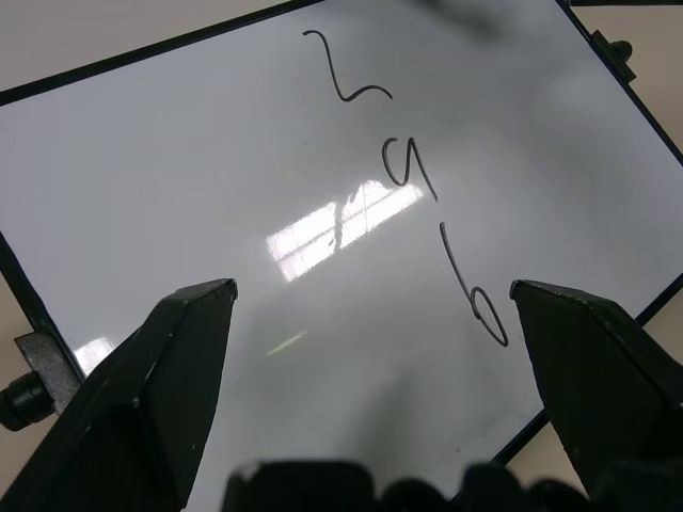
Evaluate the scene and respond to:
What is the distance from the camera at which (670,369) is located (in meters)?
0.063

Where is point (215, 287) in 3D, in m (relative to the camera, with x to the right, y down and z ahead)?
(-0.027, 0.006, 0.093)

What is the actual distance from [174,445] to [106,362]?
0.017 metres

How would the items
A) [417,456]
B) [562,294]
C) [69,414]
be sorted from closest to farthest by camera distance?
[69,414], [562,294], [417,456]

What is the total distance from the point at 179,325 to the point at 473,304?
0.146 metres

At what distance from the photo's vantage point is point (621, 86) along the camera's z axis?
0.863 feet

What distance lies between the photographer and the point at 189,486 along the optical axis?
74mm

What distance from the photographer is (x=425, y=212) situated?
198 millimetres

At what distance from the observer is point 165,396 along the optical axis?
6.5 cm

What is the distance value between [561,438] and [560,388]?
1.0 centimetres

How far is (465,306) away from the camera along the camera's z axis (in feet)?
0.613

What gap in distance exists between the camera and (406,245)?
19.1cm

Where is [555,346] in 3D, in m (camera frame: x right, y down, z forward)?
(0.045, 0.018, 0.087)

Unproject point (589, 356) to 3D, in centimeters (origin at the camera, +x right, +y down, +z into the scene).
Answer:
(4.5, 1.8, 7.5)

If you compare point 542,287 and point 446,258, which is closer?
point 542,287

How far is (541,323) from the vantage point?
0.302 feet

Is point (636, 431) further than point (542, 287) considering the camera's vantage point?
No

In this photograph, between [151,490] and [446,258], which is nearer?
[151,490]

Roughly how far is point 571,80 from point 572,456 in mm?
247

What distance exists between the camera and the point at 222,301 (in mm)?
95

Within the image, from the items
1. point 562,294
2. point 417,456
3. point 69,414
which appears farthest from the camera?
point 417,456
